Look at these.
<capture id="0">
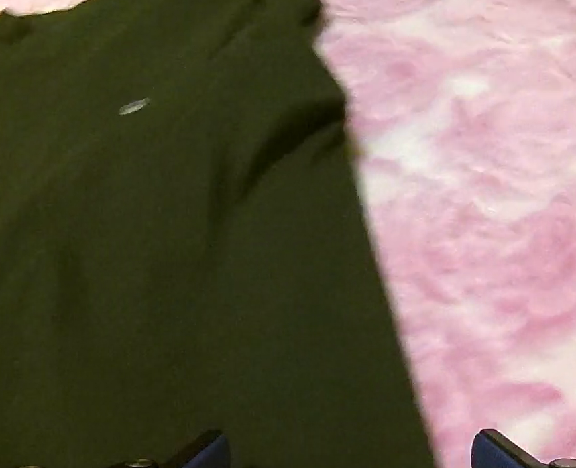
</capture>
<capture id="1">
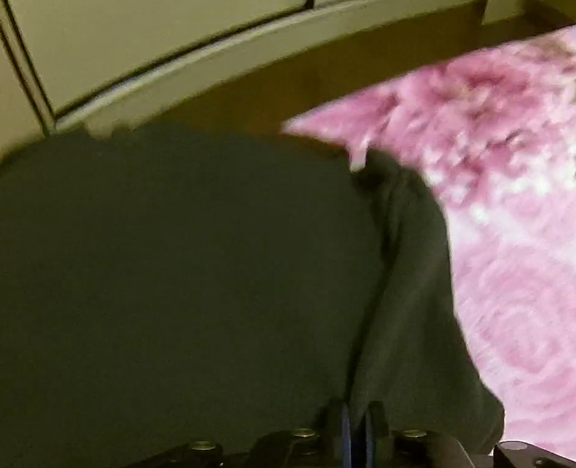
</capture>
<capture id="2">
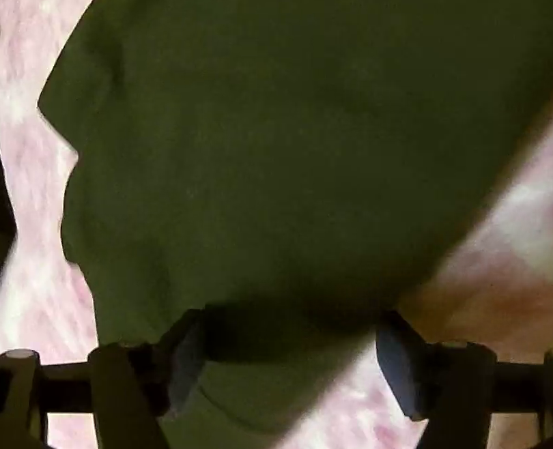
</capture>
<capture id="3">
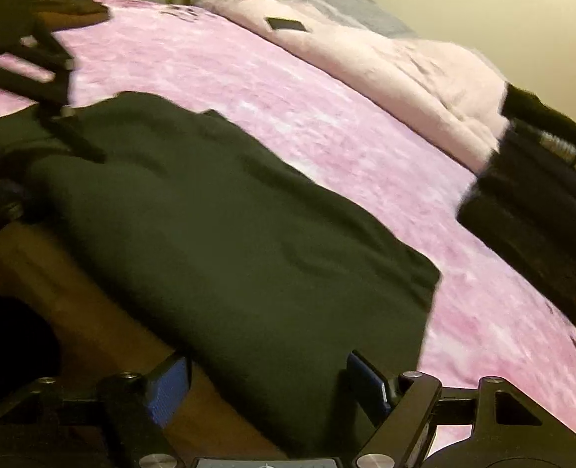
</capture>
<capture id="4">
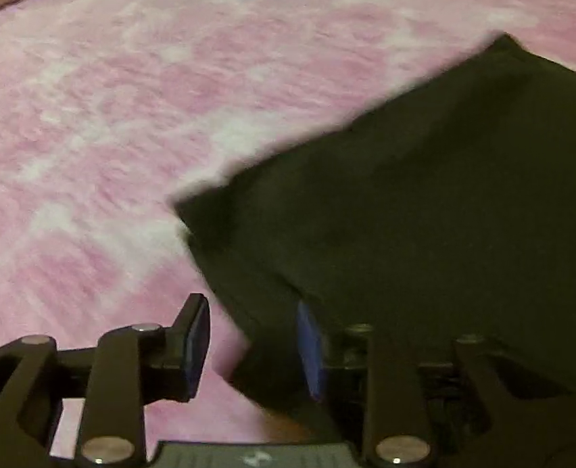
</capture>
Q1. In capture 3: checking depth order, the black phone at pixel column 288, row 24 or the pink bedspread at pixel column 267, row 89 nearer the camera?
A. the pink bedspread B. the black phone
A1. A.

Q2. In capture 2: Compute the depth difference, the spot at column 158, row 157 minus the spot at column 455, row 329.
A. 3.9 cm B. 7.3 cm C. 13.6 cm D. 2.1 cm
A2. B.

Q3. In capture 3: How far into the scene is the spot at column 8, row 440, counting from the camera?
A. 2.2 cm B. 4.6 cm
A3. B.

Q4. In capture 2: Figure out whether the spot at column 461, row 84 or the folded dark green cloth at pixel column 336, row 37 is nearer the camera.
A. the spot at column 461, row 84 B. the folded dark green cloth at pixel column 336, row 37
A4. A.

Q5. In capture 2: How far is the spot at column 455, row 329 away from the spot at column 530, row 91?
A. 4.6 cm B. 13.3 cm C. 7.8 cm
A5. C.

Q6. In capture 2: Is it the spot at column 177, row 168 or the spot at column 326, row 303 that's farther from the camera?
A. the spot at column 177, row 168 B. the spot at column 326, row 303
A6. A.

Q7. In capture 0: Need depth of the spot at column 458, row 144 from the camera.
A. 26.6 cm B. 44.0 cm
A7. A.

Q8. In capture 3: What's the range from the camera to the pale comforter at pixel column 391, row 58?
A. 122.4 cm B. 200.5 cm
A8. A.

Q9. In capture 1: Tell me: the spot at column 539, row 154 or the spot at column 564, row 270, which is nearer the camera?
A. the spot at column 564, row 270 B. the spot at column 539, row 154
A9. A.

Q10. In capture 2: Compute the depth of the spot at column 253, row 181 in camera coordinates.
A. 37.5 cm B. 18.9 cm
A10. B.

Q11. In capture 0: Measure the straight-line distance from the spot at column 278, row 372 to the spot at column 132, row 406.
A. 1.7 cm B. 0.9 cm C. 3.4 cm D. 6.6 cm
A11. D.

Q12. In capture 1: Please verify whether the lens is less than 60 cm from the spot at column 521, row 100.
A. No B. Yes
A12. B.

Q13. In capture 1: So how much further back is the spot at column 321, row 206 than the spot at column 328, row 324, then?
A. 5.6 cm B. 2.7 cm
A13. A.

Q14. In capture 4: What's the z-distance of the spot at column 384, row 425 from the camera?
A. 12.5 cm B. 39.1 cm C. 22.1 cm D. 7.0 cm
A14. D.

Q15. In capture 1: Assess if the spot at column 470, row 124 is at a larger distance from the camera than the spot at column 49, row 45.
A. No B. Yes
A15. A.

